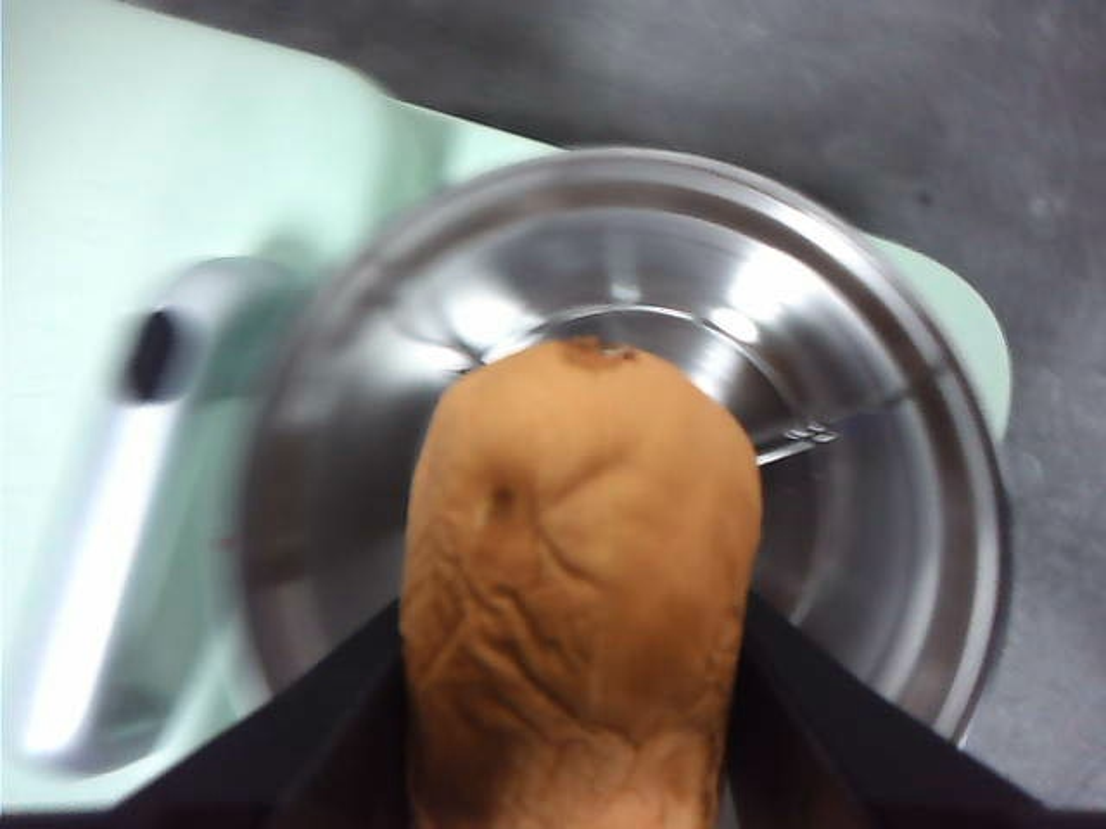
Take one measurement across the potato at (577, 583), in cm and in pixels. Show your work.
Real size ≈ 3.9 cm
Edges: (403, 583), (749, 583)
Size in pixels = 749 - 403 = 346 px
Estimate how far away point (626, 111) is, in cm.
29.1
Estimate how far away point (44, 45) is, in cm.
23.2
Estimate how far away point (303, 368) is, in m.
0.16
